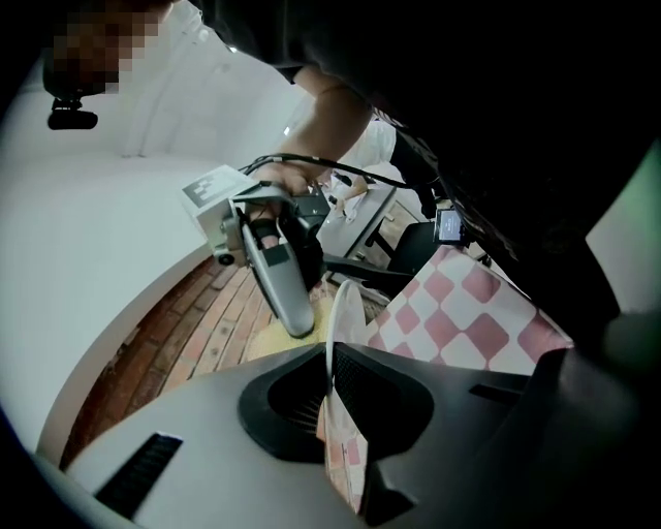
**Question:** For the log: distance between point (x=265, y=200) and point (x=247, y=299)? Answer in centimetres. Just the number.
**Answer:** 60.0

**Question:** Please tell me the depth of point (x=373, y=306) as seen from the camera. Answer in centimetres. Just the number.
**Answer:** 102.4

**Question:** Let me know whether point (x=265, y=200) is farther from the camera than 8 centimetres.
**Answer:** yes

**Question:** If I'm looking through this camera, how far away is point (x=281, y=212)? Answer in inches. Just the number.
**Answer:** 5.9

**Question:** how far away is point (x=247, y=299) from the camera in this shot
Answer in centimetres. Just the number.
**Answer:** 61.5

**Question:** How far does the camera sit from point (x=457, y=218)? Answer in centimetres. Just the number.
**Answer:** 33.5

